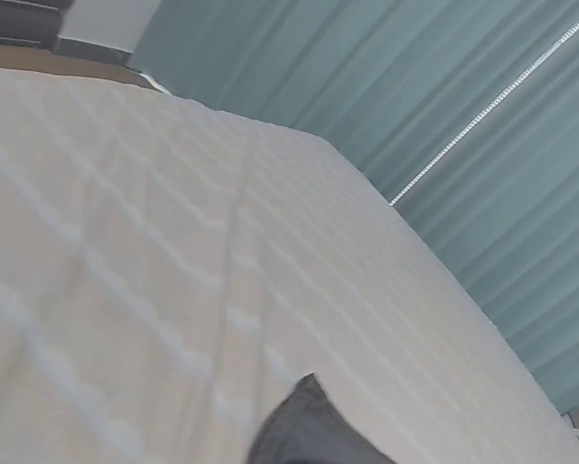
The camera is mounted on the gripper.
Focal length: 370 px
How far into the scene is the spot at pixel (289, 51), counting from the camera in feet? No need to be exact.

5

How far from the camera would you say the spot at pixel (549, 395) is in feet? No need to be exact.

4

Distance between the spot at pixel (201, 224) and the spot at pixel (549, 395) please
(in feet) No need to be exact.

6

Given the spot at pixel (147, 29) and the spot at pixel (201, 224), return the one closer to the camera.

spot at pixel (201, 224)

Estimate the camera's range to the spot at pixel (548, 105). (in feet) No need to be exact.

4

